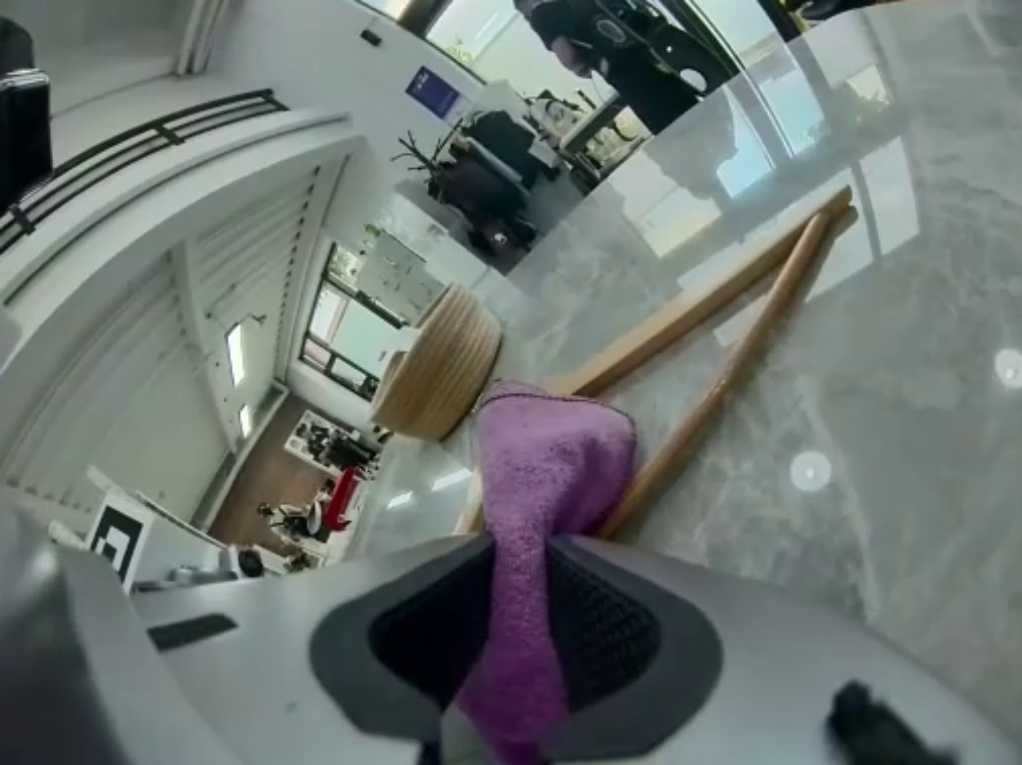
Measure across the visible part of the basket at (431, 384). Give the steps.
Actual size ≈ 18.6 cm
Edges: (403, 433), (477, 299)
Apparent size = √((477 − 403)² + (433 − 299)²) = 153 px
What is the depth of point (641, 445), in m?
0.140
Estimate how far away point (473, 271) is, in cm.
282.2
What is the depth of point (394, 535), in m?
0.331
